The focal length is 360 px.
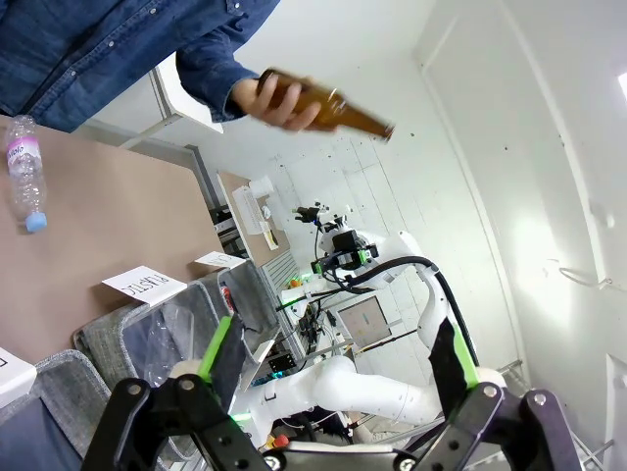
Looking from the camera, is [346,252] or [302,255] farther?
[302,255]

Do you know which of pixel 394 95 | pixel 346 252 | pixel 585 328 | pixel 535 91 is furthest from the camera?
pixel 394 95

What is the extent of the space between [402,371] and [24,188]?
358.5 cm

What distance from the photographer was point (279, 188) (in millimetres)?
3624

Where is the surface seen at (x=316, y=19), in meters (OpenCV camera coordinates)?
(0.026, -1.610, 2.245)

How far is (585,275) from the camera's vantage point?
1932 mm

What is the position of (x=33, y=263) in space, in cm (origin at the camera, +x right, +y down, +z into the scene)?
(-38.1, 3.1, 37.8)

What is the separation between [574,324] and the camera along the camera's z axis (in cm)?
222.4

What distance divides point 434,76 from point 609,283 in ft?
8.036

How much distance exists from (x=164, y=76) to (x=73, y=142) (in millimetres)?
753

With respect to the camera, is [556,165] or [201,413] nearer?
[201,413]

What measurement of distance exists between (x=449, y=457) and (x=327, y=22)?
2.813 metres

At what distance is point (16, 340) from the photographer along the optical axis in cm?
30.6

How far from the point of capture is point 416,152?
3.409 metres

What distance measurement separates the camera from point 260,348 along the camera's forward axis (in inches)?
34.18

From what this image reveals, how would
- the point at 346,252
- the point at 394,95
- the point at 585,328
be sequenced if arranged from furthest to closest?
the point at 394,95 → the point at 585,328 → the point at 346,252

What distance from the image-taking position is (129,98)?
6.488 ft

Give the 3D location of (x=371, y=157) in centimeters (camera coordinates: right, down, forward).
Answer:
(58.6, -83.6, 347.6)

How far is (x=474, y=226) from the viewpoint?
11.116 ft

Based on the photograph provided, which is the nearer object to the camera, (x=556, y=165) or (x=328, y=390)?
(x=328, y=390)

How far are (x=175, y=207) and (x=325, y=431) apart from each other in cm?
184.5

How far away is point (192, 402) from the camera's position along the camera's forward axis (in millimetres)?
97

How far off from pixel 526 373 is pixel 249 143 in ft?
13.285
